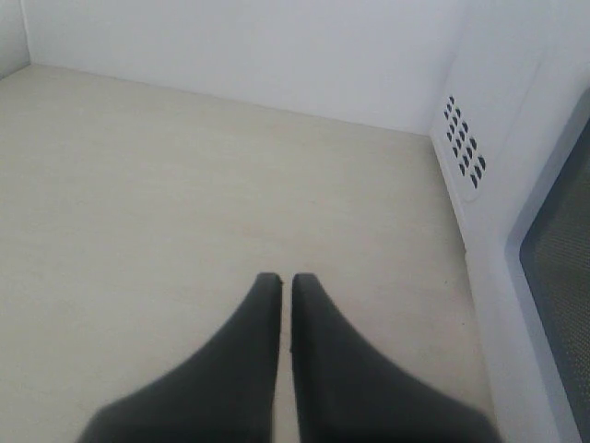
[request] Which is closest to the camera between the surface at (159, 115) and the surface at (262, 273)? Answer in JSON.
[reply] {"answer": "surface at (262, 273)"}
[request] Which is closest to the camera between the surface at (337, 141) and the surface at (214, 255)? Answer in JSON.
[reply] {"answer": "surface at (214, 255)"}
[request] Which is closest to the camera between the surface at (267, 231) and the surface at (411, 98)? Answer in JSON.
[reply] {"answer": "surface at (267, 231)"}
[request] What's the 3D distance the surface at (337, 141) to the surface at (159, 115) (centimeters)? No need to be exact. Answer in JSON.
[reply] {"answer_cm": 24}
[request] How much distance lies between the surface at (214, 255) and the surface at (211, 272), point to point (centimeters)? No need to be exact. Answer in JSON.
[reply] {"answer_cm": 2}
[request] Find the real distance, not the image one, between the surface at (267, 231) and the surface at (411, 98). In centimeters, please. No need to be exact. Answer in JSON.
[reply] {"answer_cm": 31}
